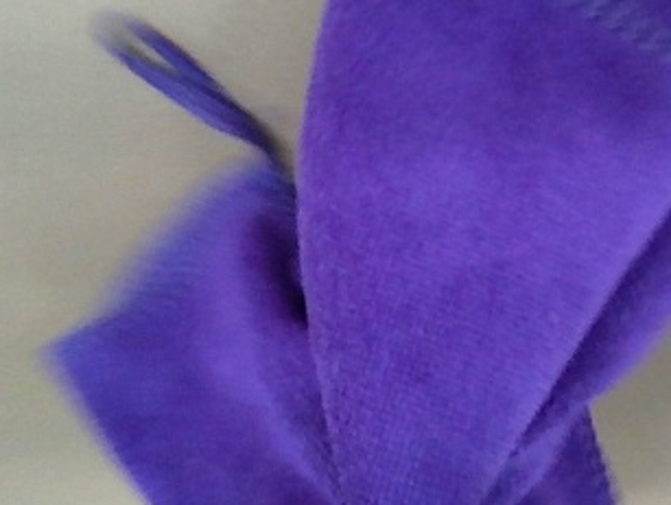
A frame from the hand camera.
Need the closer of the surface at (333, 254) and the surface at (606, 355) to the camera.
The surface at (333, 254)
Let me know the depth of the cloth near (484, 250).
Approximately 0.150 meters
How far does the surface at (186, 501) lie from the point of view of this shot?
Approximately 0.207 meters
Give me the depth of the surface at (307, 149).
Approximately 0.164 meters
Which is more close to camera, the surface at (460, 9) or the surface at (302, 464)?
The surface at (460, 9)
